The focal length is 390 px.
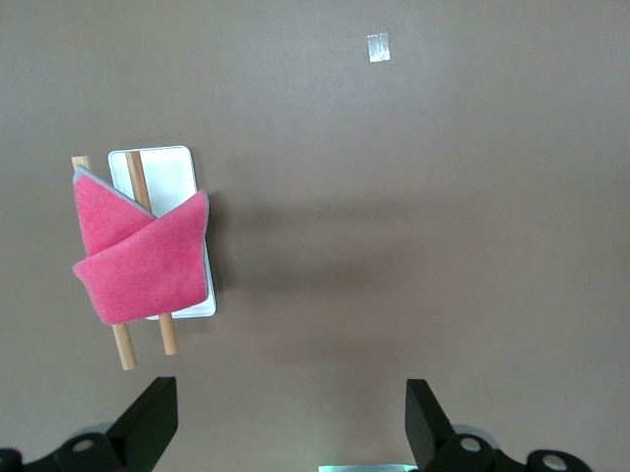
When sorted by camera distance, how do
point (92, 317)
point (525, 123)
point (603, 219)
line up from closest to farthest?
point (525, 123) → point (603, 219) → point (92, 317)

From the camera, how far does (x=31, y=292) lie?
56.2 cm

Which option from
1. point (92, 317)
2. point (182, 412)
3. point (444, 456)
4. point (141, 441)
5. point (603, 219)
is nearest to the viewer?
point (444, 456)

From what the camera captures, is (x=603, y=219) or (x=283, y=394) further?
(x=283, y=394)

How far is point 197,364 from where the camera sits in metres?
0.593

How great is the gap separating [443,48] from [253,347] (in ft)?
1.582

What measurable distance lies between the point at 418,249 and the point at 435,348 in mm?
162

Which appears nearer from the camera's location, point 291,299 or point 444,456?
point 444,456

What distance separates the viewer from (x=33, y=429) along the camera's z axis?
2.063 feet

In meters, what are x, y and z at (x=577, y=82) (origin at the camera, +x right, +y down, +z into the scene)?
(0.327, -0.191, 0.477)

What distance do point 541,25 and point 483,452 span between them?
527mm

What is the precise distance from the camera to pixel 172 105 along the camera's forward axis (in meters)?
0.491

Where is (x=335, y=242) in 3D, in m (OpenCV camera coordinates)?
(0.028, 0.009, 0.537)

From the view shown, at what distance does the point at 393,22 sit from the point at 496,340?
1.524 feet

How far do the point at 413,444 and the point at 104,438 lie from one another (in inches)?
3.96

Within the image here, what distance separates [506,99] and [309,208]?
0.286m

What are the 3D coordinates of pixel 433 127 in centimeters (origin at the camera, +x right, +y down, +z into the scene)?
(15.2, -13.9, 49.4)

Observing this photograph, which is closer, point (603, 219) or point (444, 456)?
point (444, 456)

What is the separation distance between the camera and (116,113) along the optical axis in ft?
1.620

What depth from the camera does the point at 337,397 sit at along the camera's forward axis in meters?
0.607

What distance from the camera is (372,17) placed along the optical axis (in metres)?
0.461

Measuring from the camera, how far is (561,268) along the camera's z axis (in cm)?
54.4

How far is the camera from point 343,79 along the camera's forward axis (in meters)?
0.480
